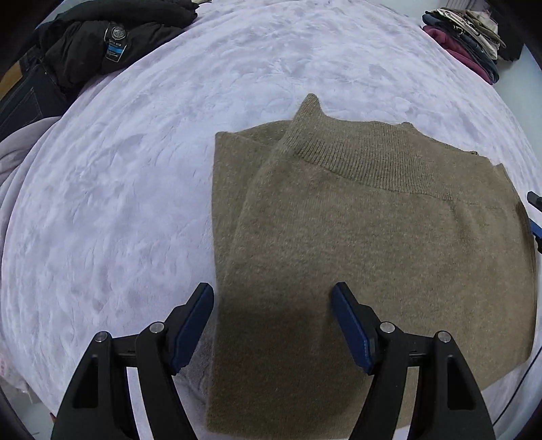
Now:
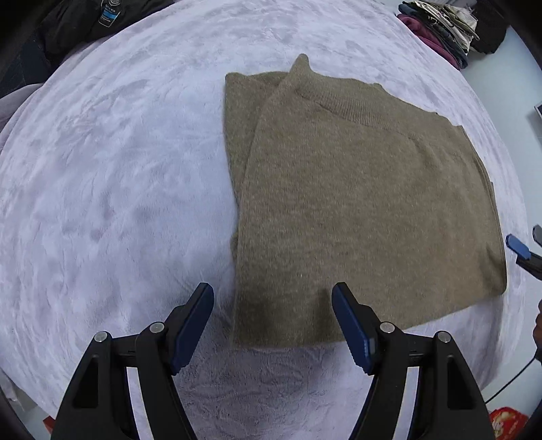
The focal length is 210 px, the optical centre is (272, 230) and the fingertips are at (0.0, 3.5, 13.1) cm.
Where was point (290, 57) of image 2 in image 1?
[300, 96]
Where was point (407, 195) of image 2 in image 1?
[429, 289]
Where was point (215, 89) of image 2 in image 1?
[207, 149]
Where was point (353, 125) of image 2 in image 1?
[373, 192]
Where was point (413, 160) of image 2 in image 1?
[446, 234]
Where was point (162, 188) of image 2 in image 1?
[151, 274]
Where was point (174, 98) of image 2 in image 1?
[165, 162]
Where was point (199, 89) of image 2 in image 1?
[191, 150]
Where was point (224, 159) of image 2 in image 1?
[211, 247]
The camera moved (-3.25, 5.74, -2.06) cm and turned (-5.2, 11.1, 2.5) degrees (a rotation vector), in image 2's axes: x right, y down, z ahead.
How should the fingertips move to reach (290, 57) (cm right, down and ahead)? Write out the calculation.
Same point in image 1: (300, 96)
Lens distortion: too large to triangulate
Depth: about 18.4 cm
Right of the camera: about 2.2 cm
Down from the camera: about -20.5 cm
From the fingertips = (right, down, depth) - fingertips = (2.2, -20.5, 18.4) - (0.0, 3.5, 13.1) = (2.2, -24.0, 5.3) cm
Between the fingers? no
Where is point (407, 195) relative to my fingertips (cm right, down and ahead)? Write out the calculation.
Same point in image 1: (429, 289)
Lens distortion: too large to triangulate
Depth: about 15.9 cm
Right of the camera: about 12.3 cm
Down from the camera: about -3.2 cm
From the fingertips = (right, down, depth) - fingertips = (12.3, -3.2, 15.9) - (0.0, 3.5, 13.1) = (12.3, -6.7, 2.8) cm
Between the fingers? no
